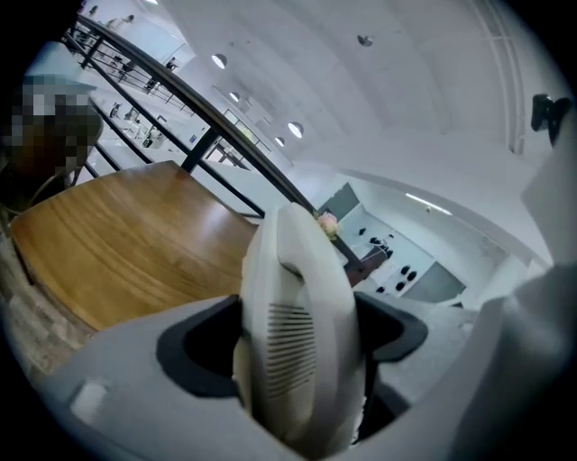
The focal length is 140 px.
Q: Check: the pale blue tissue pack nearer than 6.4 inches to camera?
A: I don't see the pale blue tissue pack anywhere in the frame.
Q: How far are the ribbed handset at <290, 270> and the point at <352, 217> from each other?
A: 186.5 inches
